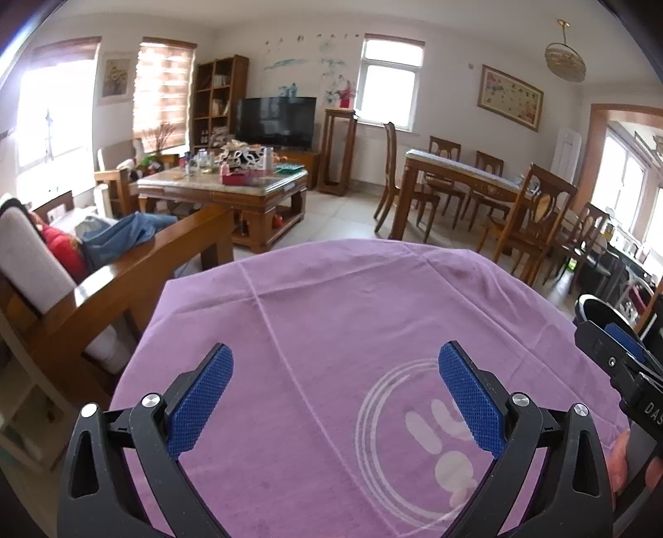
Camera-to-pixel (485, 193) range in m? 1.59 metres.
What is the true 3D distance from pixel (242, 118) to pixel (545, 234) in m? 3.94 metres.
Which one is more distant from the lens: pixel (178, 308) or pixel (545, 234)? Pixel (545, 234).
